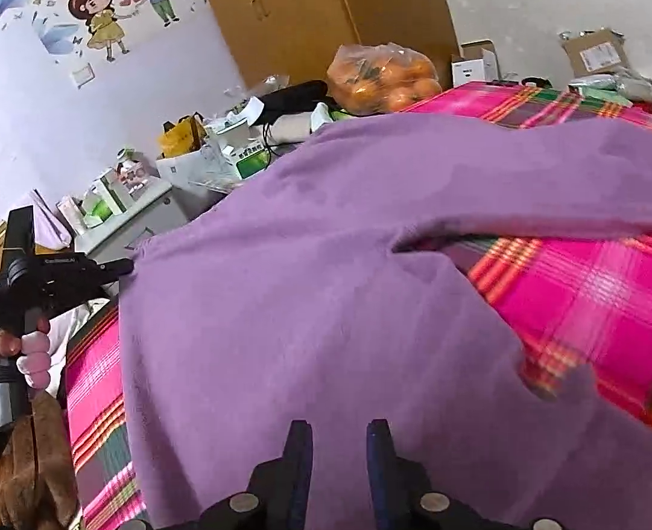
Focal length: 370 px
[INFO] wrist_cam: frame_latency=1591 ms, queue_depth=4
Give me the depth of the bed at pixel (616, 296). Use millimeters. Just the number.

170

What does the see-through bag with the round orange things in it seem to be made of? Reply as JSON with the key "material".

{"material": "plastic"}

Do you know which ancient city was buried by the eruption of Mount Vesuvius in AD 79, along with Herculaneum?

Pompeii was buried by that eruption.

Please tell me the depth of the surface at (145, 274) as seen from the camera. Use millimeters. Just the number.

358

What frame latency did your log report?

The log reported a frame latency of 1591 ms.

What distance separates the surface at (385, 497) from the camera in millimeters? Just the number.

73

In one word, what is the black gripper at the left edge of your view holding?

Fabric

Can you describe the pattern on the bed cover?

It has a bright pink plaid pattern with stripes in colours such as orange, yellow and green.

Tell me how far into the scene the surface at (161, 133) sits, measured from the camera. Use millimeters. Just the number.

1526

